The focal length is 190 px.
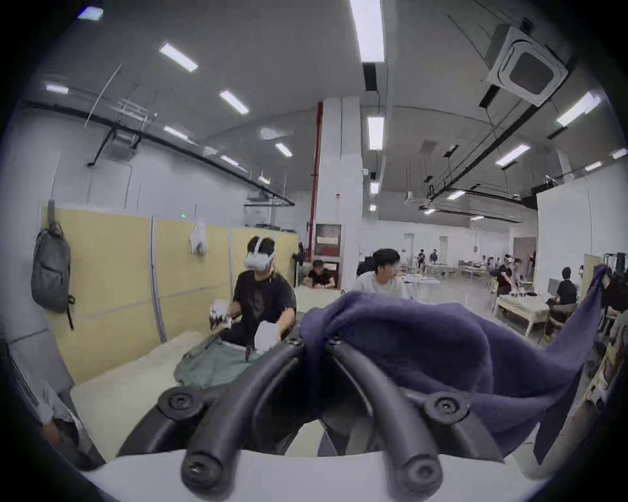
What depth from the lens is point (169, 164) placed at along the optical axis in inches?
245.08

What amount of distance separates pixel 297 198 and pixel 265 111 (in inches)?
234.26

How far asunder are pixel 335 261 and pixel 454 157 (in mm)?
7116

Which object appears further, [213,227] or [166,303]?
[213,227]

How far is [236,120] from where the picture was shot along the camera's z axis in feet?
16.711

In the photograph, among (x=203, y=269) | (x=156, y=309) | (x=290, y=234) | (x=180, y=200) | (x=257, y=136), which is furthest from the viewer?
(x=180, y=200)

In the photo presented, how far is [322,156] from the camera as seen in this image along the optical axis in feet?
13.701

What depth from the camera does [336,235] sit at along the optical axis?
12.939ft

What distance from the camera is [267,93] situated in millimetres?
3905

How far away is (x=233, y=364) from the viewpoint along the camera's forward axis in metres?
0.919

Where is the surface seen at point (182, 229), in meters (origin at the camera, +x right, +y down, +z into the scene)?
(-1.185, -0.194, 1.398)

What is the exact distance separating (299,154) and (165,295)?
25.805ft

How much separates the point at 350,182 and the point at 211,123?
557.4 centimetres

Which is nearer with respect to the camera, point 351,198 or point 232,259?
point 232,259

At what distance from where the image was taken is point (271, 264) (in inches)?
54.40

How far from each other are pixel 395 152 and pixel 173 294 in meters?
8.374

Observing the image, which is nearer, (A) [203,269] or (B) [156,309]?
(B) [156,309]

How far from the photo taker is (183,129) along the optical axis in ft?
16.359

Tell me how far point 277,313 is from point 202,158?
575.3cm

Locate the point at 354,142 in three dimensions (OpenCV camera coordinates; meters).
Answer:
(0.992, -2.655, 3.985)

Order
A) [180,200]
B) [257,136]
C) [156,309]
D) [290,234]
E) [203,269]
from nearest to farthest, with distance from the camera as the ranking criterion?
1. [156,309]
2. [203,269]
3. [290,234]
4. [257,136]
5. [180,200]

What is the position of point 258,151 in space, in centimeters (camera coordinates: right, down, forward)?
(-249.3, -449.7, 741.2)

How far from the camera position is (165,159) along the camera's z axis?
5951 mm
